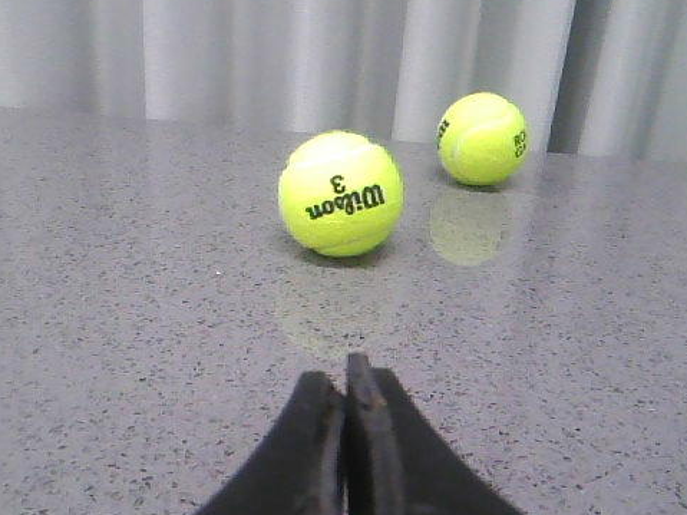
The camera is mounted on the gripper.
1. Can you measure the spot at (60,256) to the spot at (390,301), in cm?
approximately 17.2 cm
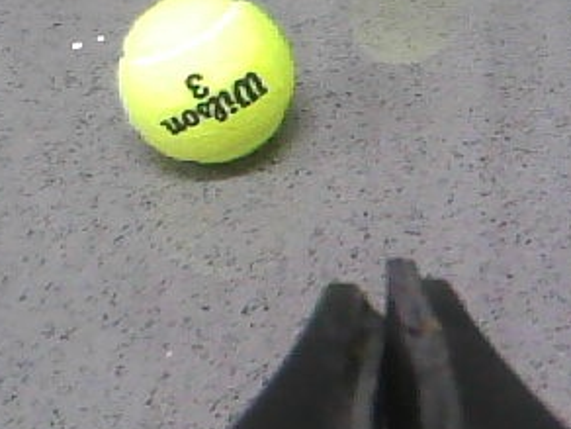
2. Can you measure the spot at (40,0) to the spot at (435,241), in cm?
approximately 27.1 cm
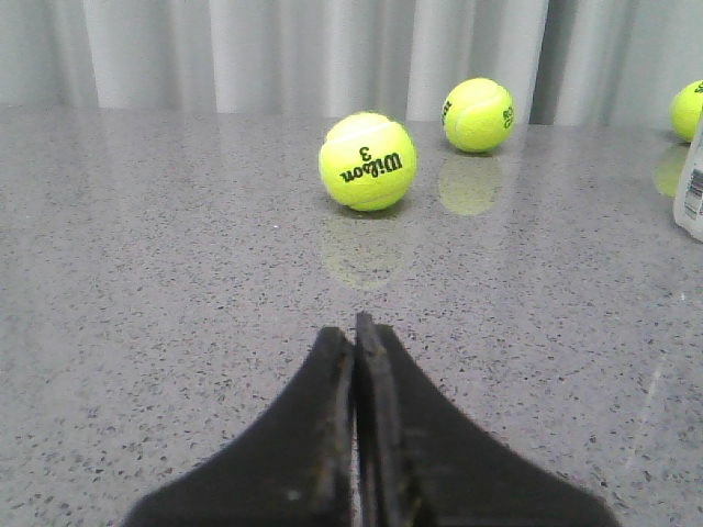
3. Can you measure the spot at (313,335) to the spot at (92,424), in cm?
approximately 9.4 cm
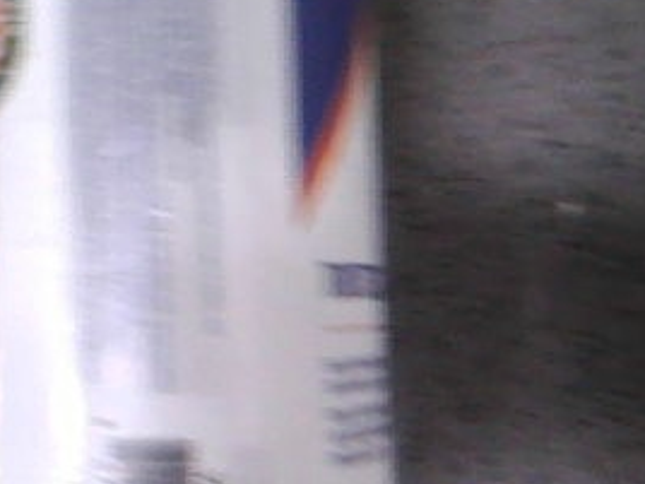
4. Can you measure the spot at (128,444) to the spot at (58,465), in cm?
approximately 1.2 cm
